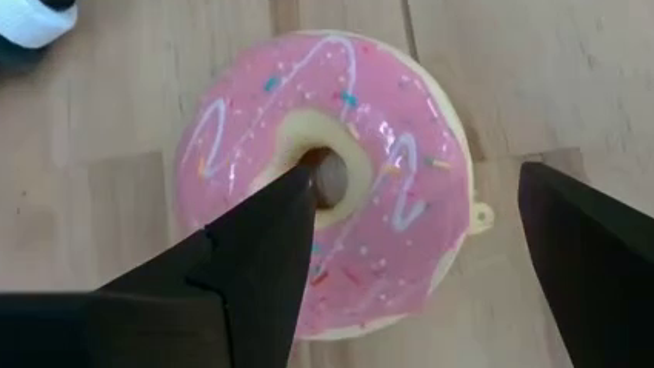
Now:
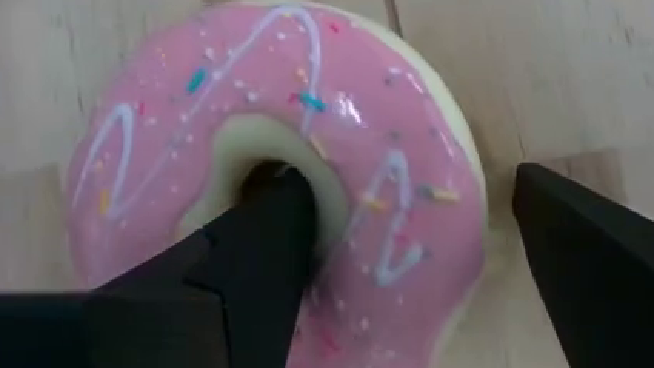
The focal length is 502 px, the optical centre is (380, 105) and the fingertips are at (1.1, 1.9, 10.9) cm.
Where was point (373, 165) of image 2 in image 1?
[391, 143]
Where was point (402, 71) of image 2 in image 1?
[411, 79]
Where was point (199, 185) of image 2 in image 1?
[266, 156]
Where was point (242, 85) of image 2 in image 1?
[301, 88]
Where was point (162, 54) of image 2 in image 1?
[248, 65]
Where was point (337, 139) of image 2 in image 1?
[366, 124]
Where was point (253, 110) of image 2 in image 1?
[307, 104]
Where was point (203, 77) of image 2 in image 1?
[275, 82]
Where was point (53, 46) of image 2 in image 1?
[163, 63]
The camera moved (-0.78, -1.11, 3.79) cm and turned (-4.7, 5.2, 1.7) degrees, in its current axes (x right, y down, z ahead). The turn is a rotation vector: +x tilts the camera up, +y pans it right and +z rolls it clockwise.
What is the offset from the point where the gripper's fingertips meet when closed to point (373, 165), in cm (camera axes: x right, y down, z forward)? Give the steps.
Match in image 1: (391, 143)
Lens distortion: small
Corrected for the turn = (391, 143) rotated by (4.7, -5.2, -1.7) degrees = (346, 102)
Parallax in y = 102 - 165 = -63 px
Pixels from centre = 102 - 105 = -3 px
Depth = (focal length * move down - pixels from centre * move ahead) / parallax = (502 * (-1.11) - (-3) * 3.79) / (-63) = (-557.22 - (-11.37)) / (-63) = -545.85 / (-63) = 8.7 cm
Right of the camera = (x - centre x) * depth / focal length = (373 - 380) * 8.7 / 502 = -0.1 cm
Down from the camera = (y - centre y) * depth / focal length = (165 - 105) * 8.7 / 502 = 1.0 cm
Offset = (right, down, depth) - fingertips = (-0.1, 1.0, 8.7) - (1.1, 1.9, 10.9) = (-1.2, -0.9, -2.2) cm
Is that point where the fingertips would close? maybe
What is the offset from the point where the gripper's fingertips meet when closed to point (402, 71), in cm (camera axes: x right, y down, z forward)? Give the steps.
Match in image 1: (411, 79)
Lens distortion: small
Corrected for the turn = (411, 79) rotated by (4.7, -5.2, -1.7) degrees = (364, 37)
Parallax in x = 364 - 402 = -38 px
Pixels from centre = 364 - 380 = -16 px
Depth = (focal length * move right - pixels from centre * move ahead) / parallax = (502 * (-0.78) - (-16) * 3.79) / (-38) = (-391.56 - (-60.64)) / (-38) = -330.92 / (-38) = 8.7 cm
Right of the camera = (x - centre x) * depth / focal length = (402 - 380) * 8.7 / 502 = 0.4 cm
Down from the camera = (y - centre y) * depth / focal length = (71 - 105) * 8.7 / 502 = -0.6 cm
Offset = (right, down, depth) - fingertips = (0.4, -0.6, 8.7) - (1.1, 1.9, 10.9) = (-0.7, -2.5, -2.2) cm
Is that point where the fingertips would close? no
